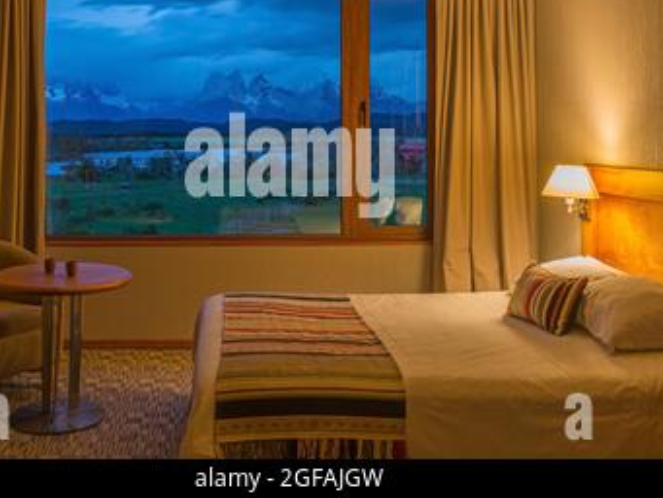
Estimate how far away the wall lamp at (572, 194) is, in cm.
392.2
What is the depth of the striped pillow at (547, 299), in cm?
324.0
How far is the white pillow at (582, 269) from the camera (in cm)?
350.8
